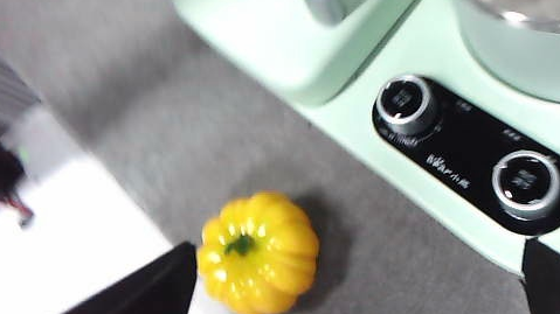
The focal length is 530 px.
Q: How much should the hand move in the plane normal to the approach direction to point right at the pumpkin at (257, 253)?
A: Left 0.065 metres / down 0.122 metres.
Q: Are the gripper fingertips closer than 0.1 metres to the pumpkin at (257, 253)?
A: No.
